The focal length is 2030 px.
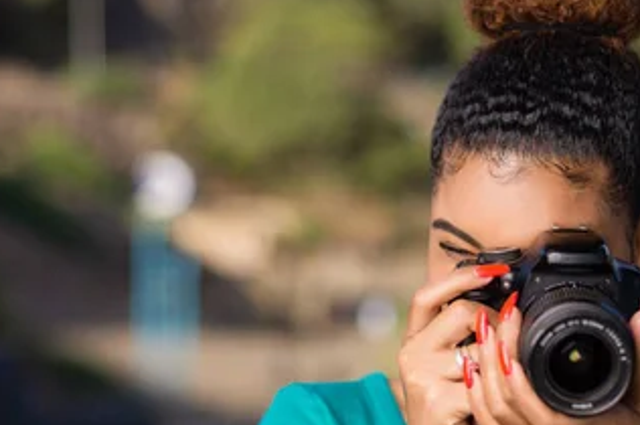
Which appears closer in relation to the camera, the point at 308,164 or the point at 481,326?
the point at 481,326

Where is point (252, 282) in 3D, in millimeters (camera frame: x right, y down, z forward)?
(-1582, 1631, 47507)

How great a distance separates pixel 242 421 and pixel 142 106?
30.1 metres

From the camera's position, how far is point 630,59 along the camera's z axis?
2113 mm

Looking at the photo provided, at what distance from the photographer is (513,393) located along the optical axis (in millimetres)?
1858

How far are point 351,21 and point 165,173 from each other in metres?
31.4

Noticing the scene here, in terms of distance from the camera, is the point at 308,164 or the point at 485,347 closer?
the point at 485,347

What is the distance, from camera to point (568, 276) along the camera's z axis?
1.91 metres

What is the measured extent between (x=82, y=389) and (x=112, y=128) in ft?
101

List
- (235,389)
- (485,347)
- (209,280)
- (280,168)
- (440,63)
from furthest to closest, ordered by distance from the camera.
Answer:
1. (440,63)
2. (280,168)
3. (209,280)
4. (235,389)
5. (485,347)

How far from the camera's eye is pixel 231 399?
34028 millimetres

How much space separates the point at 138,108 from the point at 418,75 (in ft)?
39.2

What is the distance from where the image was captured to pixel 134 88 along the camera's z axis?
60700 mm

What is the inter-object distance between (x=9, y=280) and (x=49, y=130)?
14.9 m

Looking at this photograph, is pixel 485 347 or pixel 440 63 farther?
pixel 440 63

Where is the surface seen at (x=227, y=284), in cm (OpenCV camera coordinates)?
(-211, 165, 4674)

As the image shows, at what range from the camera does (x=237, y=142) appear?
57.3 meters

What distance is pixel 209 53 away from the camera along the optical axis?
68.5 meters

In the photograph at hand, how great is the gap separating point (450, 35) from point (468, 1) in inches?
2519

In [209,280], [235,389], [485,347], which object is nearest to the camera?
[485,347]

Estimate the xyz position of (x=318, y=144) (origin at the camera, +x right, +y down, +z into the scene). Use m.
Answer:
(-0.03, -1.95, 58.49)

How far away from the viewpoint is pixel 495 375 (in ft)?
6.15

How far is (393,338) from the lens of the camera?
304 inches
